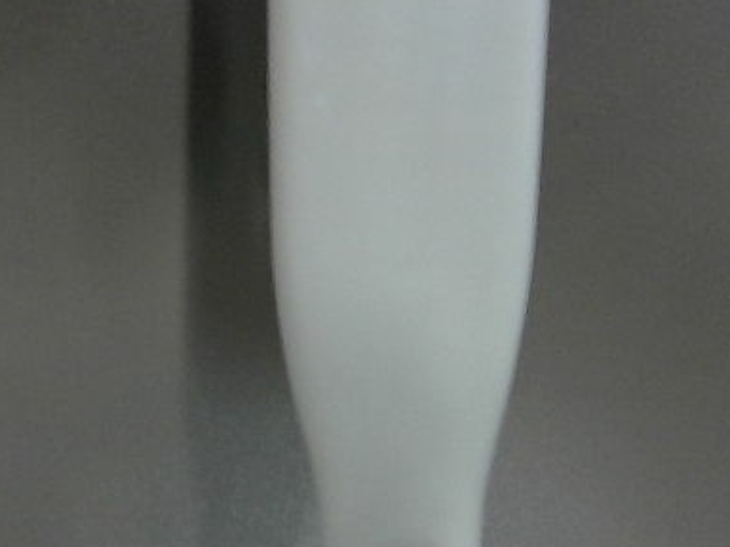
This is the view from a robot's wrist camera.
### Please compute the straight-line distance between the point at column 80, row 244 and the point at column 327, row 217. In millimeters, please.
Looks like 101 mm.

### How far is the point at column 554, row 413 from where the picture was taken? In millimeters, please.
220 mm, roughly.

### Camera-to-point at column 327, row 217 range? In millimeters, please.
It's 113 mm away.

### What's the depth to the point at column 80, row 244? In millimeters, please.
Around 194 mm.

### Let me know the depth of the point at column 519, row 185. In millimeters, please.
Approximately 117 mm.

